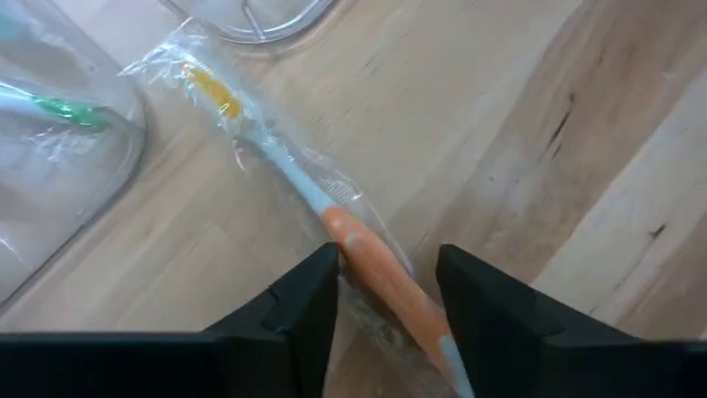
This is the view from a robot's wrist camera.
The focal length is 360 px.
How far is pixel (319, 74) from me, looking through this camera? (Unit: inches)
Roughly 4.1 inches.
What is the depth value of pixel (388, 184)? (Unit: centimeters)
Roughly 9.7 centimeters.
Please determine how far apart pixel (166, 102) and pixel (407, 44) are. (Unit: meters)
Roughly 0.072 meters.
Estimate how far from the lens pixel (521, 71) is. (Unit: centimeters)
Roughly 10.4 centimeters.
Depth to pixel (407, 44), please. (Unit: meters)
Roughly 0.103 meters.
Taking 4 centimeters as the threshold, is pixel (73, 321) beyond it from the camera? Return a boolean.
True
